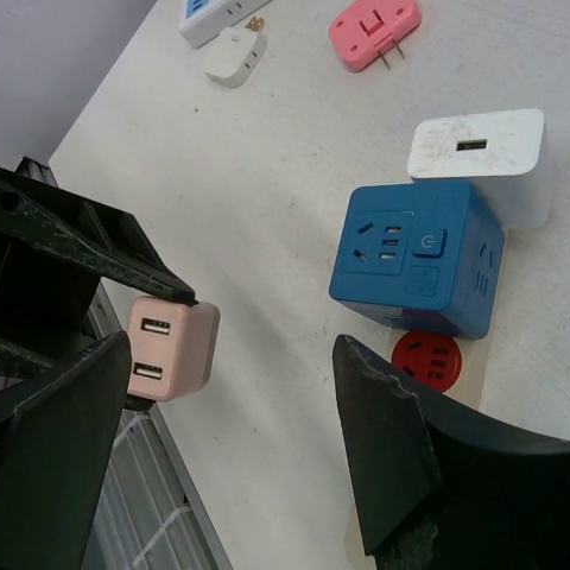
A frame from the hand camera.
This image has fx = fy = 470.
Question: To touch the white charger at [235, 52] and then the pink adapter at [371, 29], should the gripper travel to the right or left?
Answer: Right

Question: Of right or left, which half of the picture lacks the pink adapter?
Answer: Left

